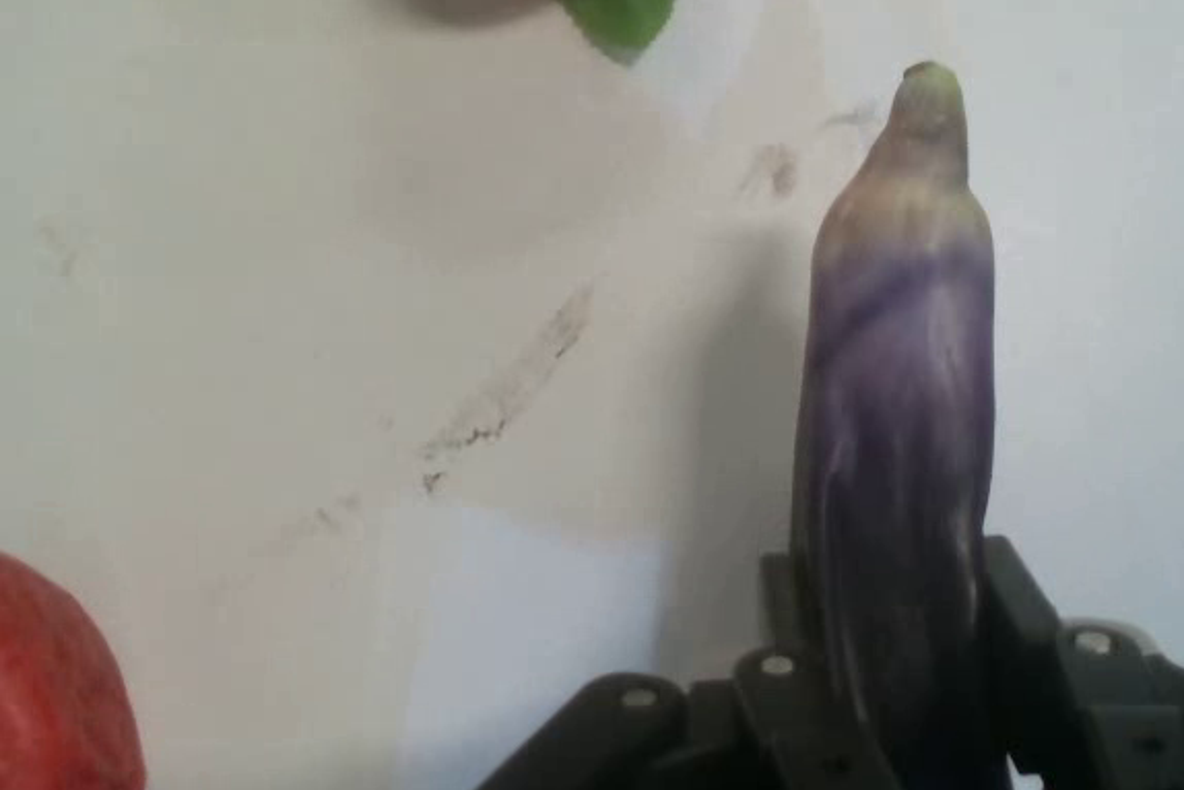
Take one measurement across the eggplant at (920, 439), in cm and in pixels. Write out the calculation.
Real size ≈ 2.6 cm
Opposite edges: (797, 443), (993, 437)
Size in the image = sqrt((993 - 797)^2 + (443 - 437)^2) = 196 px
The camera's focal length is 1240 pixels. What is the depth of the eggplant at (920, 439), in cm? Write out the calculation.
Distance = focal length * real size / size in the image = 1240 * 2.6 / 196 = 16.4 cm
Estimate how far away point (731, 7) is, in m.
0.259
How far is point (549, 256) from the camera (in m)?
0.249
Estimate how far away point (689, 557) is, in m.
0.244
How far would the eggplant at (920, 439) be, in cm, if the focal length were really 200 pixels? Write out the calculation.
Distance = focal length * real size / size in the image = 200 * 2.6 / 196 = 2.7 cm
